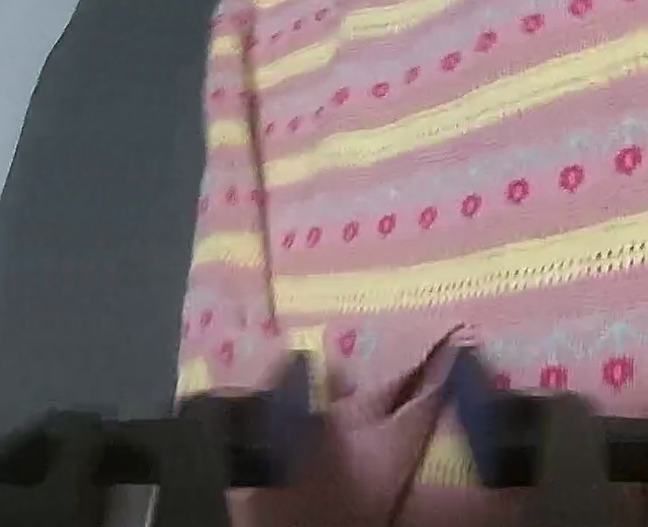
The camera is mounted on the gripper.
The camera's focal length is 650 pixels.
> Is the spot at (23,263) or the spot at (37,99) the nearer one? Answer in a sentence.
Looking at the spot at (23,263) and the spot at (37,99), the camera sits closer to the spot at (23,263).
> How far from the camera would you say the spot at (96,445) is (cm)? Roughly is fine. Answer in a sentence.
The distance from the camera to the spot at (96,445) is 8 centimetres.
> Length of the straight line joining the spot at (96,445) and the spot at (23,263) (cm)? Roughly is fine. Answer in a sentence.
The vector from the spot at (96,445) to the spot at (23,263) has a length of 45 centimetres.
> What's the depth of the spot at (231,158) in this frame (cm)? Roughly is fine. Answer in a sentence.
The range from the camera to the spot at (231,158) is 26 centimetres.
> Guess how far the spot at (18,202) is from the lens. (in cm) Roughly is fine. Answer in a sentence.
Seen from the camera, the spot at (18,202) lies at a depth of 55 centimetres.
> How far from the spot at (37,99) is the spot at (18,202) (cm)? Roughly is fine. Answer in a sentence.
The straight-line distance between the spot at (18,202) and the spot at (37,99) is 14 centimetres.
